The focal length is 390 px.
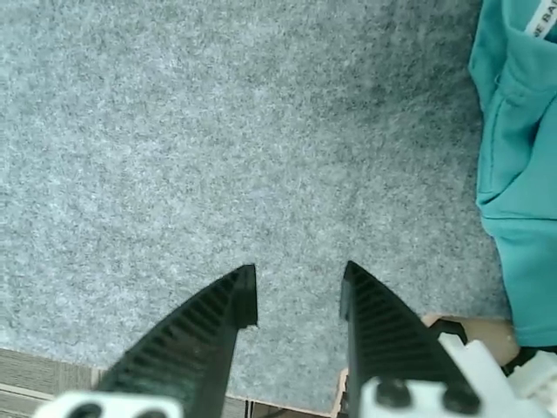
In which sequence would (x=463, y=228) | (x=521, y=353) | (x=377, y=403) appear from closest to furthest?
(x=377, y=403) → (x=463, y=228) → (x=521, y=353)

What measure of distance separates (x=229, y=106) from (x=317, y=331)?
14.2 cm

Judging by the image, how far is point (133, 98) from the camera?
0.692 ft

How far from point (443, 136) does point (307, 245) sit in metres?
0.09

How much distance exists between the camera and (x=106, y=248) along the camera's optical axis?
0.786 feet

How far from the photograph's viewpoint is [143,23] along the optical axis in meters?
0.20

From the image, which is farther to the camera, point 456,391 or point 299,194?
point 299,194

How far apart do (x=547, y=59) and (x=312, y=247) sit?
0.450 feet

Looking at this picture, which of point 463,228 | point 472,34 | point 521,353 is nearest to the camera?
point 472,34

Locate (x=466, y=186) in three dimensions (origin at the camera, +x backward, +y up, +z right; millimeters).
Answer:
(-204, 12, 98)

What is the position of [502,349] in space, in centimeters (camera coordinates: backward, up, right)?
(-23.5, -8.3, 13.5)

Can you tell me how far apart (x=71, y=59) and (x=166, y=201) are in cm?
8.9

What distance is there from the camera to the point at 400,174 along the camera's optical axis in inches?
8.13

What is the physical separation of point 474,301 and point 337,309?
0.08 metres

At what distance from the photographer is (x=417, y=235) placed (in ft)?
0.70

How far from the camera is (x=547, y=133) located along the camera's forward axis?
17.8 cm

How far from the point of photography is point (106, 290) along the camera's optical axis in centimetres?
24.9

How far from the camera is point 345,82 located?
0.645ft

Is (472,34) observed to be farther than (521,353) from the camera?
No

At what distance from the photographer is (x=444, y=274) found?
0.22m

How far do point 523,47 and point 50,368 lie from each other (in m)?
1.28

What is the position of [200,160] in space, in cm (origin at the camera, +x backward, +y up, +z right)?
(-21.7, 2.7, -4.2)

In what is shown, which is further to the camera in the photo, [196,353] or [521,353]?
[521,353]
